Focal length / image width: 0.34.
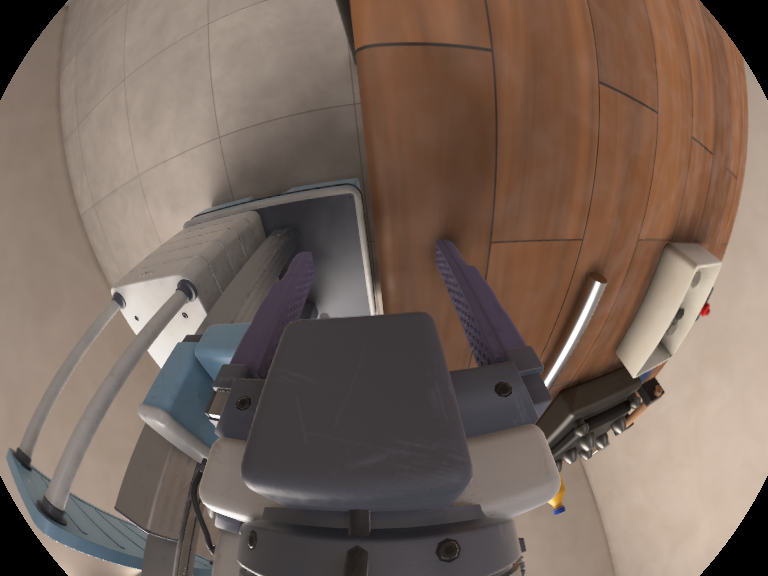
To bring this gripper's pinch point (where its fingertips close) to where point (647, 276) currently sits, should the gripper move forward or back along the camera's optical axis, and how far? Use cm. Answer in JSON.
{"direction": "forward", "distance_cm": 2.2}

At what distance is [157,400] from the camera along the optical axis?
0.553 ft

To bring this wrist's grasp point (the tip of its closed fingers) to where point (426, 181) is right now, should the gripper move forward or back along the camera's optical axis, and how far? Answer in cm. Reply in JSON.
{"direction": "back", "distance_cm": 2.4}

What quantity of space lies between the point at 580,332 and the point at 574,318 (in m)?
0.017

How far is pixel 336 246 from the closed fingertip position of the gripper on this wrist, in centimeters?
67.5

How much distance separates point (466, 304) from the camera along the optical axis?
10.8 cm

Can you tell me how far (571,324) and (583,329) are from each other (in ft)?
0.046

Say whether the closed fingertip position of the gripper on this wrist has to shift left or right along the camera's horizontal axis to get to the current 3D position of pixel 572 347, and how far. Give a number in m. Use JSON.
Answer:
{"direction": "right", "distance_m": 0.201}

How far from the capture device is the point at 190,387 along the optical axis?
20.7cm

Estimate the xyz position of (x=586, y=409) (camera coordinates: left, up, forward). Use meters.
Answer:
(-0.284, -0.170, 0.254)

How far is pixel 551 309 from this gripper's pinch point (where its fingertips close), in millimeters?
173

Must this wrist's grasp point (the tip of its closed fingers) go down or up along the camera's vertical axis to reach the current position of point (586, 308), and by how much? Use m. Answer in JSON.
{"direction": "down", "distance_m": 0.039}

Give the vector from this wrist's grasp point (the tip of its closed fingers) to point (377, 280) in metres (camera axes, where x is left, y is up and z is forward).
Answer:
(0.023, 0.013, 0.989)

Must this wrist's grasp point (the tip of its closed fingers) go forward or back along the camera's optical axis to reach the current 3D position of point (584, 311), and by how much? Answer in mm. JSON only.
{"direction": "forward", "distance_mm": 21}

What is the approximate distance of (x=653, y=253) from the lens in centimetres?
17.2

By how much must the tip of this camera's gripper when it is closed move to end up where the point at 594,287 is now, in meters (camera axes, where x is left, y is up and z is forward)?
(-0.192, -0.020, 0.007)

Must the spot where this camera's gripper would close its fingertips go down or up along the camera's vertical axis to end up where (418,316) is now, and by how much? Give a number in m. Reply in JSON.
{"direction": "down", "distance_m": 0.026}

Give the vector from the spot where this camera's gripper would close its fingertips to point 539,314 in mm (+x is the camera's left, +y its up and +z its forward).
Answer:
(-151, -45, 41)

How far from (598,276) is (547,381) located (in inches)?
5.48

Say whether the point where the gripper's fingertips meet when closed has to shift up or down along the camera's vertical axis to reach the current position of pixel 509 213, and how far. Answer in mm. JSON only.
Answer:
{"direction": "up", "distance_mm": 30}
